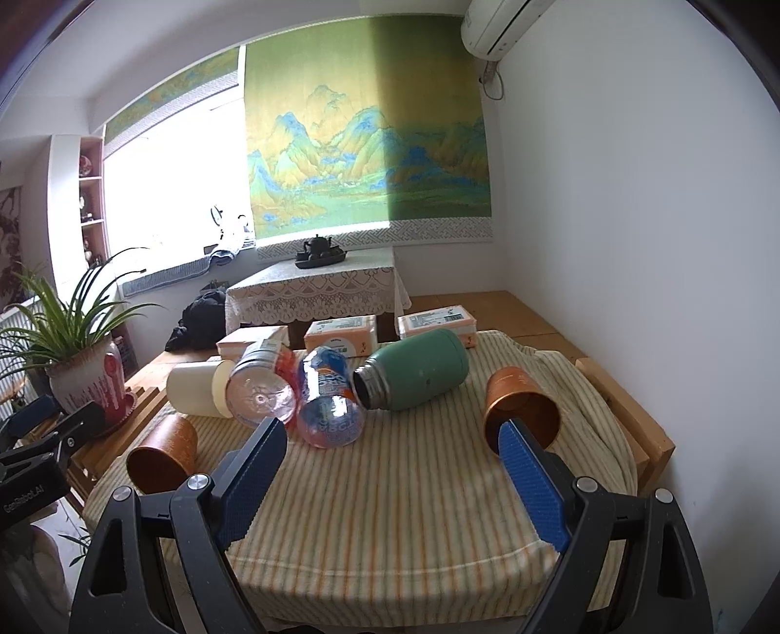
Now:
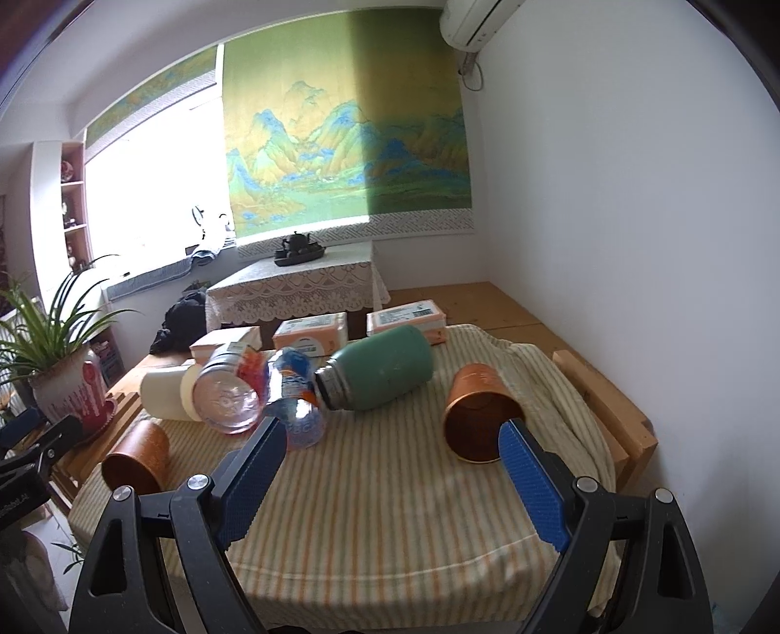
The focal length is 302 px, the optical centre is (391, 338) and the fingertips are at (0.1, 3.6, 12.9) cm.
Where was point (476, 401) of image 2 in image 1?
[513, 401]
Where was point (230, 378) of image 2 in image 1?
[268, 375]
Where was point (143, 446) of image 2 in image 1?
[172, 440]
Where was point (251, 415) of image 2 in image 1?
[285, 412]
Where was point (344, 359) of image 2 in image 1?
[384, 359]
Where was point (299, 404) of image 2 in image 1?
[335, 403]
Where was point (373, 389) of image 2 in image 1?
[411, 390]
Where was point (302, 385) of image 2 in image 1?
[342, 383]
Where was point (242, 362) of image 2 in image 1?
[279, 359]
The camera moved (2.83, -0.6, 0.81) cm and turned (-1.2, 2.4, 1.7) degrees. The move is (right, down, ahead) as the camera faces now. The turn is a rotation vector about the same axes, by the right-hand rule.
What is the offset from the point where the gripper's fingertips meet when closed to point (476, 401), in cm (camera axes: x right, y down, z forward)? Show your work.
Match in image 1: (513, 401)
Lens distortion: too large to triangulate
Depth ≈ 25.7 cm
Right of the camera ≈ 7.5 cm
Down from the camera ≈ 5.6 cm
From the fingertips = (right, down, depth) − fingertips = (7.5, 5.6, 25.7) − (0.1, 3.6, 12.9) = (7.4, 2.0, 12.8) cm
Is that point where the fingertips would close? no
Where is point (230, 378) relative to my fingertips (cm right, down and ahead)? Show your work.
Match in image 1: (268, 375)
Lens distortion: too large to triangulate
Depth ≈ 28.2 cm
Right of the camera ≈ -16.9 cm
Down from the camera ≈ 4.2 cm
From the fingertips = (right, down, depth) − fingertips = (-16.9, 4.2, 28.2) − (0.1, 3.6, 12.9) = (-17.0, 0.6, 15.3) cm
Is that point where the fingertips would close? no
